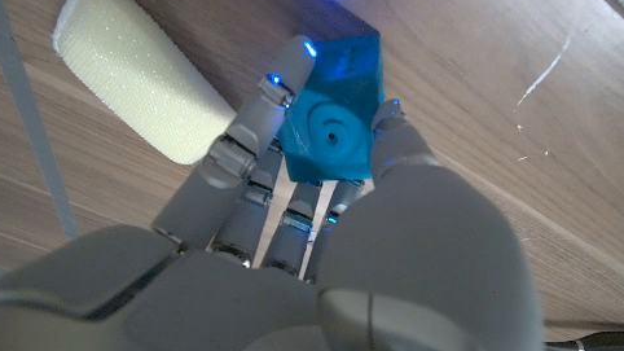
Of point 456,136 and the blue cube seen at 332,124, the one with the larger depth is point 456,136.
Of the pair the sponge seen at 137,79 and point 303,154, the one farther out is the sponge seen at 137,79.
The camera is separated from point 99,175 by 29.8 cm.
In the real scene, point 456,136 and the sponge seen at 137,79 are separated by 20.8 cm, point to point.
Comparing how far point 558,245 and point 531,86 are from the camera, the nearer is point 531,86.
